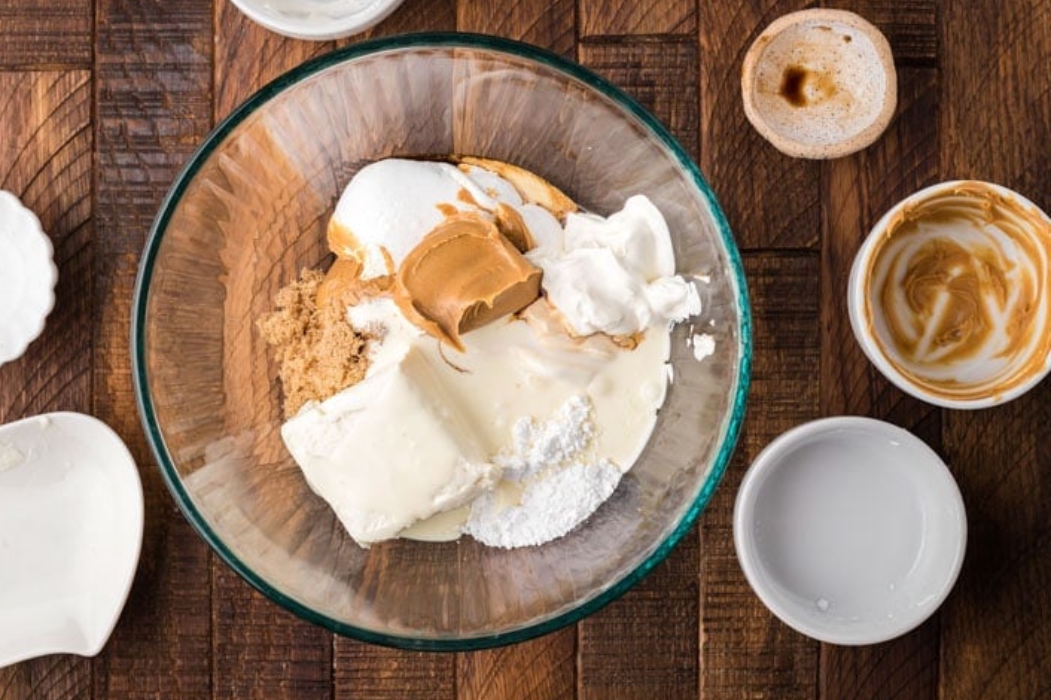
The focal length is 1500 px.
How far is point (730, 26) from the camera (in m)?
0.711
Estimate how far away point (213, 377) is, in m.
0.682
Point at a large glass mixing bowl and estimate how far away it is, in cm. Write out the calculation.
Pixel: (285, 236)
Edge pixels: (378, 43), (454, 647)
Size in the image = sqrt((454 - 378)^2 + (647 - 43)^2) = 609 px
Real size ≈ 27.3 cm
Depth = focal length * real size / size in the image = 1500 * 27.3 / 609 = 67.2 cm
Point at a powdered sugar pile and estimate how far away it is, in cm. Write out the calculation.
Pixel: (545, 481)
Edge pixels: (493, 545), (591, 404)
Size in the image = sqrt((591 - 493)^2 + (545 - 404)^2) = 172 px
Real size ≈ 7.5 cm
Depth = focal length * real size / size in the image = 1500 * 7.5 / 172 = 65.4 cm
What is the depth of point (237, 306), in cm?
68.8
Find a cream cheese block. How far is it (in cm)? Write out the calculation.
Pixel: (389, 450)
Edge pixels: (286, 446), (484, 453)
Size in the image = sqrt((484 - 286)^2 + (453 - 446)^2) = 198 px
Real size ≈ 8.5 cm
Depth = focal length * real size / size in the image = 1500 * 8.5 / 198 = 64.4 cm
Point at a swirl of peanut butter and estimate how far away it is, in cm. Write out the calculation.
Pixel: (463, 277)
Edge pixels: (395, 300), (529, 261)
Size in the image = sqrt((529 - 395)^2 + (300 - 261)^2) = 140 px
Real size ≈ 6.0 cm
Depth = focal length * real size / size in the image = 1500 * 6.0 / 140 = 64.3 cm
